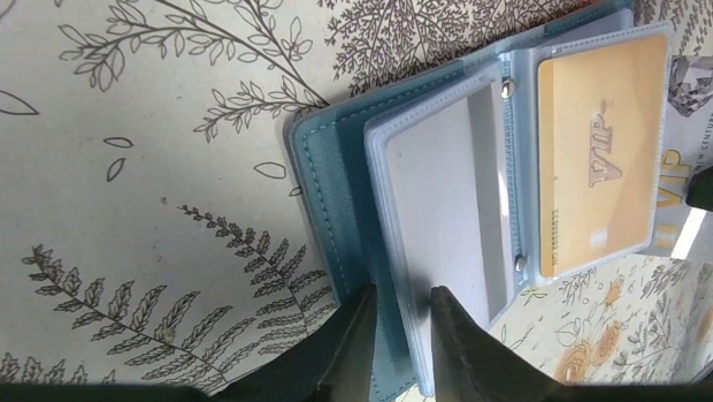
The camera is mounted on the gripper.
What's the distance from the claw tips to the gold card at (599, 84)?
3.9 inches
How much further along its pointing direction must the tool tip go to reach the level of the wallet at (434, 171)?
0.8 inches
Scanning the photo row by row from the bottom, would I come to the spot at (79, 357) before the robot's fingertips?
yes
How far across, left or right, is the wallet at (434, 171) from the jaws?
0.3 inches to the right
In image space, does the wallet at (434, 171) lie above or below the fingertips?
above
